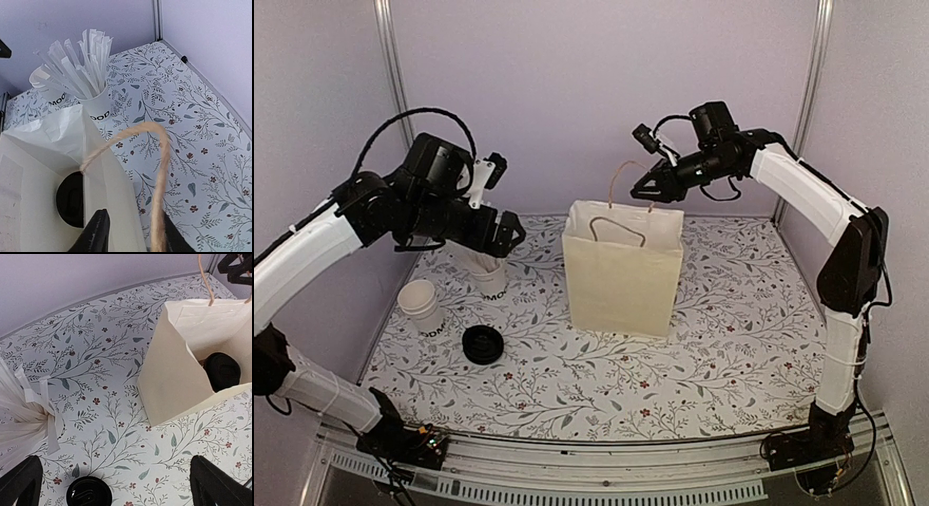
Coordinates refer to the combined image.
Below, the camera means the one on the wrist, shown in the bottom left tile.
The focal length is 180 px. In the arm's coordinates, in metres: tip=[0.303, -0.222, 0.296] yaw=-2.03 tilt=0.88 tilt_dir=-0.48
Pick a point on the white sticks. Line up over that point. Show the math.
White sticks: at (6, 406)
Where the gripper would land: (113, 459)
Error right in the image: about -0.172 m
Error up in the image: about 0.071 m
Image right, in the arm's axes = (cos(yaw), sin(yaw)) = (cos(-2.03), sin(-2.03)) = (-0.443, -0.896)
Image up, in the arm's axes = (-sin(yaw), cos(yaw)) = (0.896, -0.443)
Move = error right * image right + error up * image up = -0.172 * (-0.443, -0.896) + 0.071 * (0.896, -0.443) = (0.140, 0.123) m
Goal = tip + move = (0.303, -0.222) + (0.140, 0.123) = (0.443, -0.099) m
Distance to move = sqrt(0.140^2 + 0.123^2) = 0.186 m
Lined up to begin with (within 0.02 m)? 0.186 >= 0.02, so no
